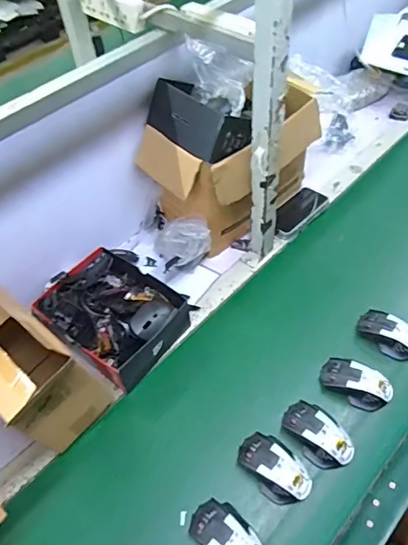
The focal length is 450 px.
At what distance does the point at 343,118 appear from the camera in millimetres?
1245

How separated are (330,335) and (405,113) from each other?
756 millimetres

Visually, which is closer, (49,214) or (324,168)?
(49,214)

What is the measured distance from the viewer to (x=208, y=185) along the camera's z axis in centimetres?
83.2

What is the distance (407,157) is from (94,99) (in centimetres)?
86.9

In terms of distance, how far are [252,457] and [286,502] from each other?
0.080 m

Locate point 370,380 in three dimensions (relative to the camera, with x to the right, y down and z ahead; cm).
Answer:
(28.2, 18.2, 75.9)

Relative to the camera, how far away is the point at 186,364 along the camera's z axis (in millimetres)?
822

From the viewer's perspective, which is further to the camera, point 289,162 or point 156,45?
point 289,162

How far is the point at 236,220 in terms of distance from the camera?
0.947 meters

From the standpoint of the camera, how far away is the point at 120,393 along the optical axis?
0.804 metres

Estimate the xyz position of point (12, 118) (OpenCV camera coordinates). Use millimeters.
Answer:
(-306, -246, 708)

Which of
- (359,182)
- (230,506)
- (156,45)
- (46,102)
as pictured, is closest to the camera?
(230,506)

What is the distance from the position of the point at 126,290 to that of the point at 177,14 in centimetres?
50.1

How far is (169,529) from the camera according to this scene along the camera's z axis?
68.1 cm

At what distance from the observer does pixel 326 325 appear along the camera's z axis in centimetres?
86.8

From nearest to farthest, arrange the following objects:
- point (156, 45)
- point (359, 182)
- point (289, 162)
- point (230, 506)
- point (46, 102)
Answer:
point (230, 506), point (46, 102), point (156, 45), point (289, 162), point (359, 182)

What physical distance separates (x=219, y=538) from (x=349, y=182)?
0.858 metres

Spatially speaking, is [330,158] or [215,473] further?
[330,158]

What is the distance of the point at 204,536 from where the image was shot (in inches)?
24.99

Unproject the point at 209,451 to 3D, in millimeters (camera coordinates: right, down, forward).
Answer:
(8, 297, 738)

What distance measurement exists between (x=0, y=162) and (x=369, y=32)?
1.100 meters

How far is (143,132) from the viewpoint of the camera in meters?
0.894
